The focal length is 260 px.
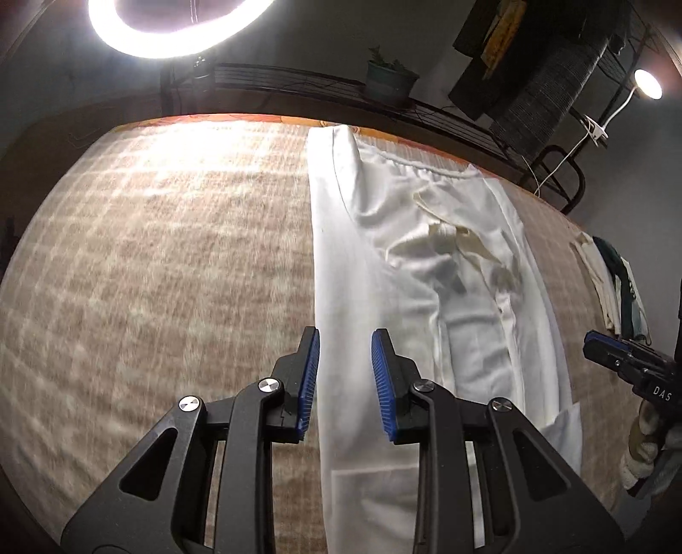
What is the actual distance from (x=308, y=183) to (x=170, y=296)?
0.510ft

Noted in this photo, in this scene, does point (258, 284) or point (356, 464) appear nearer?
point (356, 464)

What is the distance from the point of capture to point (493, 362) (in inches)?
6.58

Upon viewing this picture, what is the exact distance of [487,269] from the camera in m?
0.208

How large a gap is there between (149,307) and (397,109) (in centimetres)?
75.8

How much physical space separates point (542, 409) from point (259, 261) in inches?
10.56

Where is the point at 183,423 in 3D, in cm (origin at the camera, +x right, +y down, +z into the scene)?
(-4.6, 4.4, 5.6)

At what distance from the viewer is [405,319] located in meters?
0.166

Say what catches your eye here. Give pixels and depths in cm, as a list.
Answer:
- potted plant [390, 83]: 57.6 cm
- plaid beige cover [149, 277]: 15.3 cm
- white collared shirt [384, 273]: 18.0 cm

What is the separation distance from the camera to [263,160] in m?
0.243

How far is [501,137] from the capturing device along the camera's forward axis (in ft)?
1.742

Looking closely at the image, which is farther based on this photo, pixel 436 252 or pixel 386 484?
pixel 436 252

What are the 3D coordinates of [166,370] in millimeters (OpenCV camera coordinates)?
(-105, 60, 123)

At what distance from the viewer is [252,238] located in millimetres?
188

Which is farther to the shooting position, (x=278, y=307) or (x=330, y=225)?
(x=330, y=225)

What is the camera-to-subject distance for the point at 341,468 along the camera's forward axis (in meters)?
0.114

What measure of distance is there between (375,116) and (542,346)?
0.678 metres

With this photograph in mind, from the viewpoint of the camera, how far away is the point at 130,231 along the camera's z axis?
0.168 meters
